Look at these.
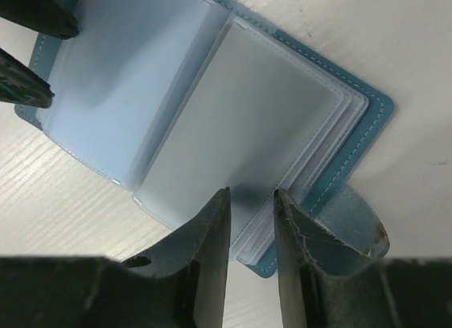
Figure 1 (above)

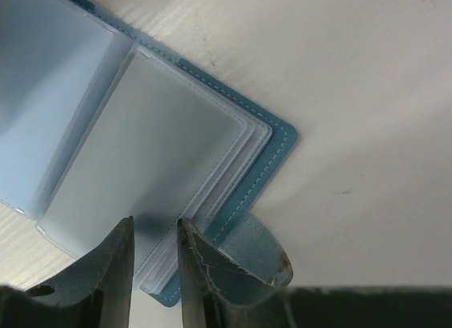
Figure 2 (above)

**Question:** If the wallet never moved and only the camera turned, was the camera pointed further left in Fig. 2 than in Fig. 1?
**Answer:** no

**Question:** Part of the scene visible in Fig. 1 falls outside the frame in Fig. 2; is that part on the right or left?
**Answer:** left

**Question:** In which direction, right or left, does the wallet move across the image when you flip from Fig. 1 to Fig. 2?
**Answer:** left

